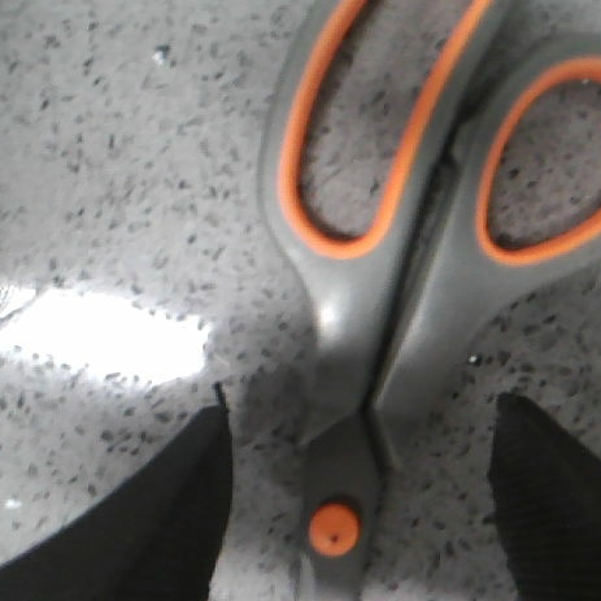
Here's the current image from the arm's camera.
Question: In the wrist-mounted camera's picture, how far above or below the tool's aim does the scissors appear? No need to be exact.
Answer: Up: 17 mm.

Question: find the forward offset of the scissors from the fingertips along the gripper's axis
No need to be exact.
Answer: 16 mm.

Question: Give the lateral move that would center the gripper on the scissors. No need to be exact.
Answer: Right: 5 mm.

